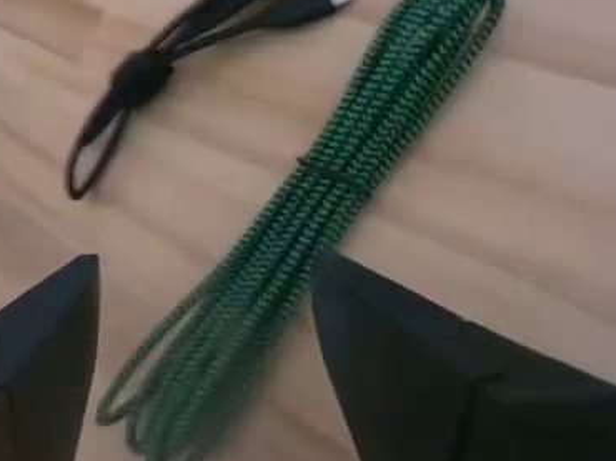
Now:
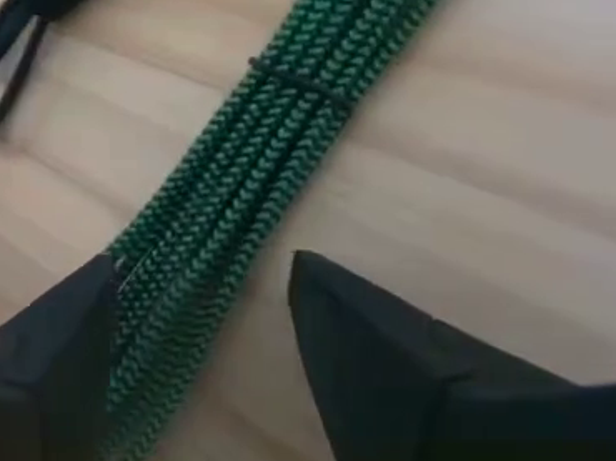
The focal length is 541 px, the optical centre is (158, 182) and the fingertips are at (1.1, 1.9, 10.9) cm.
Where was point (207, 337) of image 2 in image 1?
[264, 351]
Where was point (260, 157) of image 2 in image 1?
[305, 227]
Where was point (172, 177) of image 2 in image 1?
[242, 240]
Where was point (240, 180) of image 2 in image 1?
[290, 243]
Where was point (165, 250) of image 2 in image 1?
[237, 290]
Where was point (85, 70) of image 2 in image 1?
[159, 145]
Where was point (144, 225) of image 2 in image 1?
[221, 273]
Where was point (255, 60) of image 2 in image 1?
[301, 159]
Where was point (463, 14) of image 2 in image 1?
[450, 126]
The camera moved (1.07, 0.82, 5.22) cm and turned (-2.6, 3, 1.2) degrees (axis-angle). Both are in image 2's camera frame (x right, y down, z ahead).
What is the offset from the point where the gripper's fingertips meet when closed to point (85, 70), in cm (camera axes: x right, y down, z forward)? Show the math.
Same point in image 1: (159, 145)
Lens distortion: small
Corrected for the turn = (159, 145) rotated by (2.6, -3, -1.2) degrees = (130, 120)
Parallax in y = 120 − 70 = 50 px
Pixels from centre = 120 − 182 = -62 px
Depth = (focal length × move down − pixels from centre × move ahead) ÷ parallax = (541 × 0.82 − (-62) × 5.22) ÷ 50 = (443.62 − (-323.64)) ÷ 50 = 767.26 ÷ 50 = 15.3 cm
Right of the camera = (x − centre x) × depth ÷ focal length = (85 − 158) × 15.3 ÷ 541 = -2.1 cm
Down from the camera = (y − centre y) × depth ÷ focal length = (70 − 182) × 15.3 ÷ 541 = -3.2 cm
From the fingertips = (right, down, depth) − fingertips = (-2.1, -3.2, 15.3) − (1.1, 1.9, 10.9) = (-3.2, -5.1, 4.4) cm
Between the fingers? no
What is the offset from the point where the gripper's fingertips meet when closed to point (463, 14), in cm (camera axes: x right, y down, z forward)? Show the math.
Same point in image 1: (450, 126)
Lens distortion: small
Corrected for the turn = (450, 126) rotated by (2.6, -3, -1.2) degrees = (415, 97)
Parallax in y = 97 − 14 = 83 px
Pixels from centre = 97 − 182 = -85 px
Depth = (focal length × move down − pixels from centre × move ahead) ÷ parallax = (541 × 0.82 − (-85) × 5.22) ÷ 83 = (443.62 − (-443.7)) ÷ 83 = 887.32 ÷ 83 = 10.7 cm
Right of the camera = (x − centre x) × depth ÷ focal length = (463 − 158) × 10.7 ÷ 541 = 6.0 cm
Down from the camera = (y − centre y) × depth ÷ focal length = (14 − 182) × 10.7 ÷ 541 = -3.3 cm
From the fingertips = (right, down, depth) − fingertips = (6.0, -3.3, 10.7) − (1.1, 1.9, 10.9) = (4.9, -5.2, -0.2) cm
Between the fingers? no
